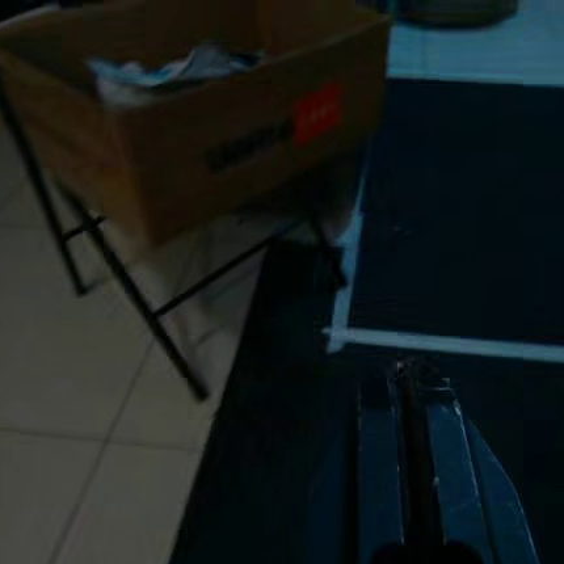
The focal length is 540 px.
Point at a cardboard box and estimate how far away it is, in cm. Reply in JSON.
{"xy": [173, 163], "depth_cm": 61.9}
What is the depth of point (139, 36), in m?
0.834
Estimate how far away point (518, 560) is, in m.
0.066
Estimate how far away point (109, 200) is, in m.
0.658
